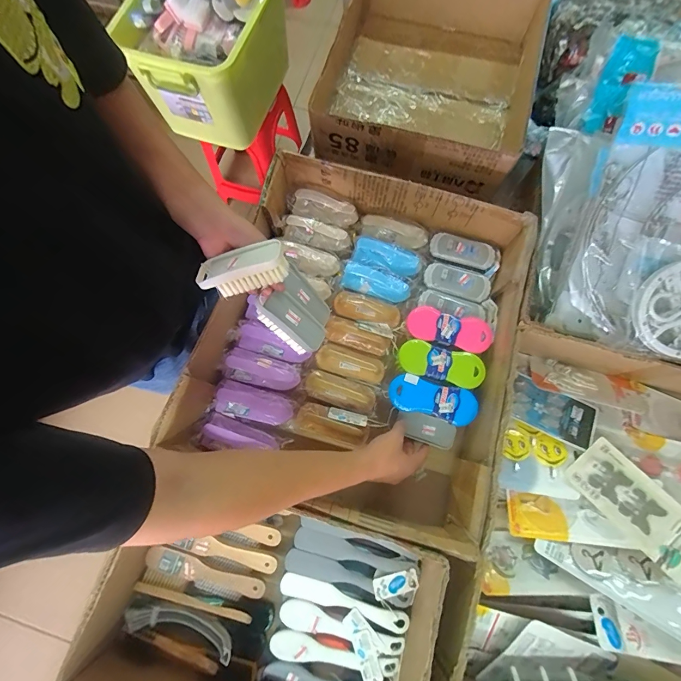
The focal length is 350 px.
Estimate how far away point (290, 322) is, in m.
0.512
